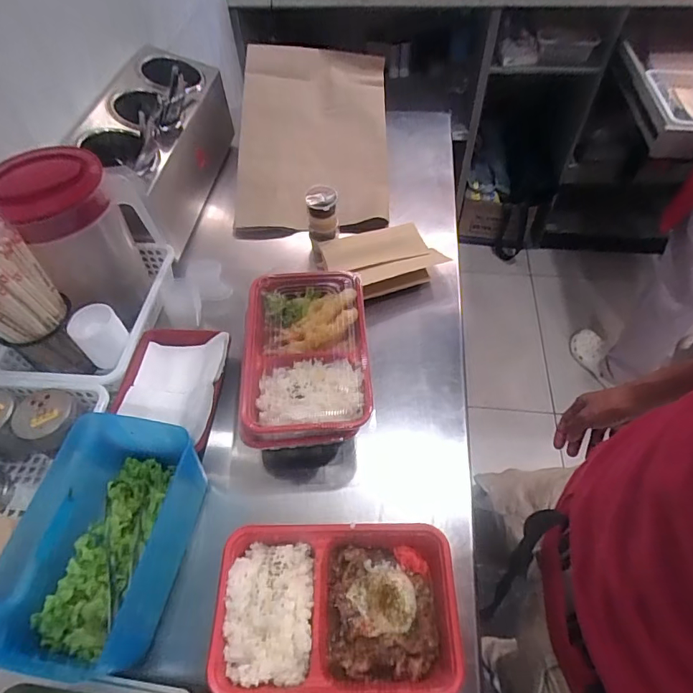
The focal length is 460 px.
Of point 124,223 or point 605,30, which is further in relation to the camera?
point 605,30

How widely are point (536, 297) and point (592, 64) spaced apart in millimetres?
695

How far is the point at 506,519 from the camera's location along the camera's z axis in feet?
1.929

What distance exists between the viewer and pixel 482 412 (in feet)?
4.592

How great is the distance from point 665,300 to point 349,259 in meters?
0.905

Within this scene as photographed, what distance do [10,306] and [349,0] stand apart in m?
1.143

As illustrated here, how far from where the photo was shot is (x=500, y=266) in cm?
173.4

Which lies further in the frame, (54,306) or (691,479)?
(54,306)

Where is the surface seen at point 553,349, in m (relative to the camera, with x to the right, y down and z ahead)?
(0.670, 0.010, 1.501)

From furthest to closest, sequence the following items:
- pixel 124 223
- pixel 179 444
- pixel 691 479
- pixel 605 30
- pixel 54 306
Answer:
pixel 605 30
pixel 124 223
pixel 54 306
pixel 179 444
pixel 691 479

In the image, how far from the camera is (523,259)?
1743 millimetres

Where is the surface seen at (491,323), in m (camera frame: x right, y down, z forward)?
(0.486, -0.078, 1.559)

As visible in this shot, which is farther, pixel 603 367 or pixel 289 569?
pixel 603 367

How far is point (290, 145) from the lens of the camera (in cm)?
85.8

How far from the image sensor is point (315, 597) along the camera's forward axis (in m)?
0.428

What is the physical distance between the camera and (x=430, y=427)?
0.571 m

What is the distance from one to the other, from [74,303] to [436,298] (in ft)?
1.626

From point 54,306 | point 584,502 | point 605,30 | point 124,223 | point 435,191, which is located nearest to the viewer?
point 584,502

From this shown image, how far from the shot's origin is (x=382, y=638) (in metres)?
0.427

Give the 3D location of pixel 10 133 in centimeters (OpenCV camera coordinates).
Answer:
(-46.3, -29.4, 63.8)

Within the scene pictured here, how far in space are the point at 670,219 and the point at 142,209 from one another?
112.1cm

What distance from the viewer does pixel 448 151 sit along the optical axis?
92.9 cm

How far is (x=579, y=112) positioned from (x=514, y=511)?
51.44 inches
